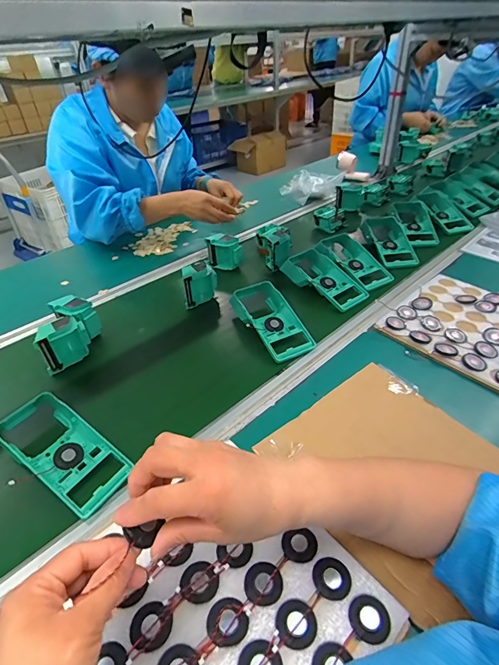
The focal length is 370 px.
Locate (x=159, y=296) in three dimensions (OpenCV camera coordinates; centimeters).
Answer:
(-21.3, -8.5, 88.8)

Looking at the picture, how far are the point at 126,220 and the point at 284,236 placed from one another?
40.3 cm

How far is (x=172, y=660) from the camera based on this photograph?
11.70 inches

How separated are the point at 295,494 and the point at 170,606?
0.160 m

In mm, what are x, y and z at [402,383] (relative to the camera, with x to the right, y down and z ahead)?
(233, 77, 566)

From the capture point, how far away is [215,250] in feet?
2.942

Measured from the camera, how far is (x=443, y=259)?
0.960 m

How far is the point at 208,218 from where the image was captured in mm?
956

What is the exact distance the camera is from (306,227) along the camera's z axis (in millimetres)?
1281

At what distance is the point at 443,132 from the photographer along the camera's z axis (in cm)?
204.8

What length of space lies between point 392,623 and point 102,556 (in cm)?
25.1

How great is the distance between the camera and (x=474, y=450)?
1.594 feet

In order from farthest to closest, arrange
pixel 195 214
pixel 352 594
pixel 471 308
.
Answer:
pixel 195 214, pixel 471 308, pixel 352 594

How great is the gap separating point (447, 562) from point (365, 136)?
2216mm

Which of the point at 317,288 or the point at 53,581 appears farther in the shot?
the point at 317,288

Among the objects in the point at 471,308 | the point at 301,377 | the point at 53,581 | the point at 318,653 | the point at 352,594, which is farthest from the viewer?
the point at 471,308

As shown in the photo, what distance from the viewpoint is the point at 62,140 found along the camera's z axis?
37.19 inches

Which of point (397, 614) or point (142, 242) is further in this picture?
point (142, 242)

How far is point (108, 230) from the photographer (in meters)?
0.945

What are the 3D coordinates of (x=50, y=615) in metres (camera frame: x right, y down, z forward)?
(-0.111, 0.158, 0.209)

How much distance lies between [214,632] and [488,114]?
284.8cm

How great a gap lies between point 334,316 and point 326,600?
0.513 m
